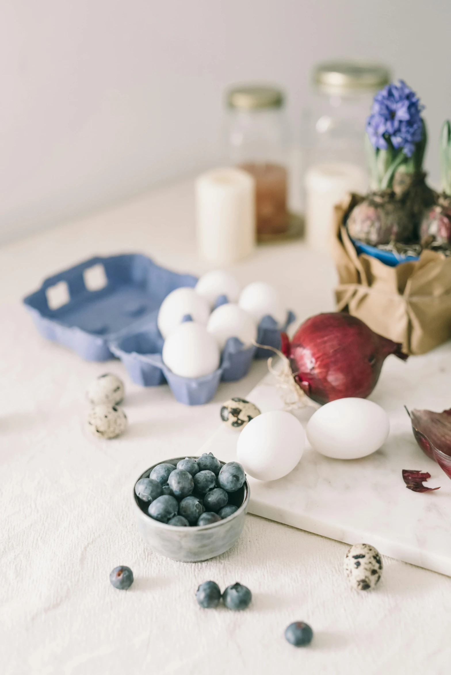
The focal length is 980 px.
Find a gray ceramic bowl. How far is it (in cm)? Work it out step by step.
Location: (192, 536)
Opposite edges: (140, 532), (244, 525)
Size in the image = √((244 − 140)² + (532 − 525)²) = 104 px
Physical size ≈ 6.6 cm
Depth = focal length × physical size / size in the image = 980 × 6.6 / 104 = 62.2 cm
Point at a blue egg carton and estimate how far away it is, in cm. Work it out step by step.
Location: (135, 324)
Opposite edges: (36, 291), (273, 354)
Size in the image = √((273 − 36)² + (354 − 291)²) = 245 px
Physical size ≈ 21.8 cm
Depth = focal length × physical size / size in the image = 980 × 21.8 / 245 = 87.2 cm
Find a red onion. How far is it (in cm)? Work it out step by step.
Location: (338, 356)
Opposite edges: (291, 359), (405, 354)
Size in the image = √((405 − 291)² + (359 − 354)²) = 114 px
Physical size ≈ 8.5 cm
Depth = focal length × physical size / size in the image = 980 × 8.5 / 114 = 73.1 cm
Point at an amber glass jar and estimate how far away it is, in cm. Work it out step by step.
Location: (261, 151)
Opposite edges: (250, 85), (276, 235)
Size in the image = √((276 − 250)² + (235 − 85)²) = 152 px
Physical size ≈ 16.5 cm
Depth = focal length × physical size / size in the image = 980 × 16.5 / 152 = 106.4 cm
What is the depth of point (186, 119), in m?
1.237
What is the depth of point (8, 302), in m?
0.933
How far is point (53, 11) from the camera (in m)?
1.013
